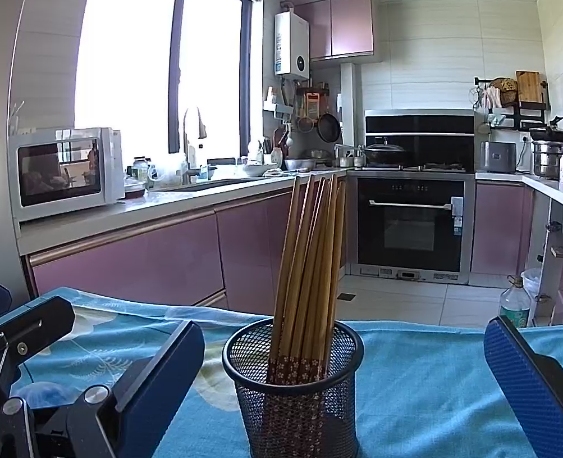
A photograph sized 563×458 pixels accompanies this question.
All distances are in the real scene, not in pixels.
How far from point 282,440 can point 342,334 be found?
0.085 meters

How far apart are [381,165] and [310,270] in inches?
92.64

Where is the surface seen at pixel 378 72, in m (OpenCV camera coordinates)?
(0.791, -1.350, 2.657)

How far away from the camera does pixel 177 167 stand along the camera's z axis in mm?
1710

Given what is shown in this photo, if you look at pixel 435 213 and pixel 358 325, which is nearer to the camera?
pixel 358 325

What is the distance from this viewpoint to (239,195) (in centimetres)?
138.4

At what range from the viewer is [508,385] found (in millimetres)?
81

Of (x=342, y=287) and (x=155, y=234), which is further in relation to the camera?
(x=342, y=287)

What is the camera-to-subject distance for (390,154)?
2.401 metres

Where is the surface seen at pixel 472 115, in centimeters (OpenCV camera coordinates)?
(143.5, -88.6, 225.1)

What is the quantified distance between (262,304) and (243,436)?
53.72 inches

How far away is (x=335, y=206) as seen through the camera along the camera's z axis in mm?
267

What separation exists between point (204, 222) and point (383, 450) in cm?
107.7

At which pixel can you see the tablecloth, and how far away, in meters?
(452, 406), 0.244 meters

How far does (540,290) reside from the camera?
4.252ft

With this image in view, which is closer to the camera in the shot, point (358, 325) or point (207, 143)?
point (358, 325)

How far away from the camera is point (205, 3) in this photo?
77.41 inches

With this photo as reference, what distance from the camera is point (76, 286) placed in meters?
0.773

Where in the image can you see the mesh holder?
[296,406]
